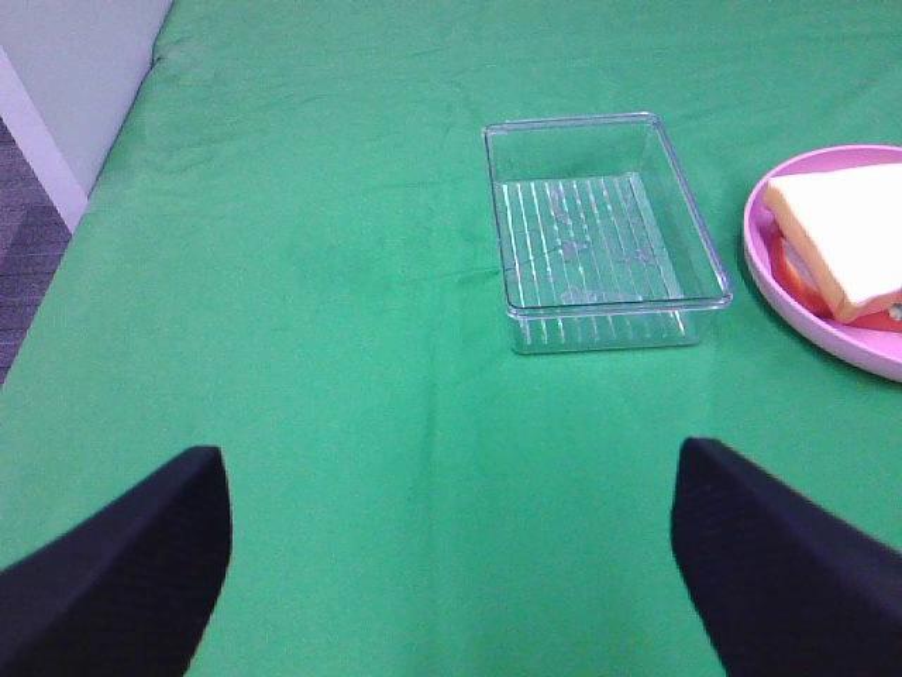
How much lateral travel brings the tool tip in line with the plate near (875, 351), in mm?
For the plate near (875, 351): 250mm to the right.
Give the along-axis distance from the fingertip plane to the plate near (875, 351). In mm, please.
263mm or so.
